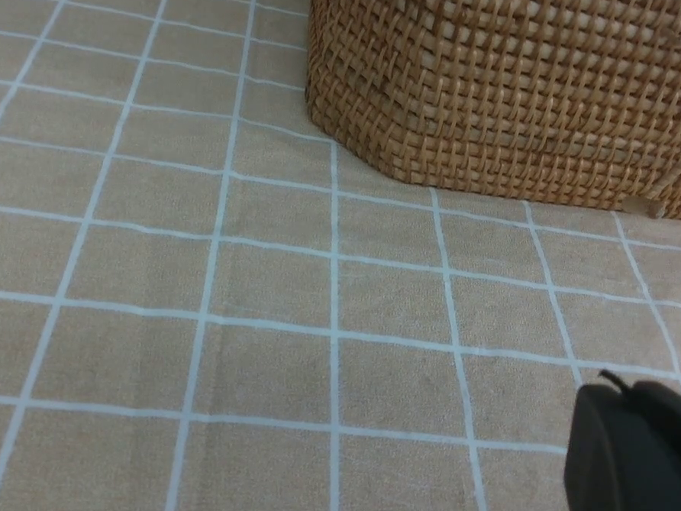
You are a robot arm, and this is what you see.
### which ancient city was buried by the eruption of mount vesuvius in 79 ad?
pompeii was buried by the eruption of mount vesuvius.

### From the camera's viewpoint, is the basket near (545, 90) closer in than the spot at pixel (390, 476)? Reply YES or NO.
NO

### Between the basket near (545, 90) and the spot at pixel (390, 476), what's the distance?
16.5 cm

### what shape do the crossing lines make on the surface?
four-sided, roughly squares

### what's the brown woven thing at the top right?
a wicker basket

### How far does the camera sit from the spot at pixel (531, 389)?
25.5 cm

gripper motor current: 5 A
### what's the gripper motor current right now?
5 A

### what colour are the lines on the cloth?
pale bluish white

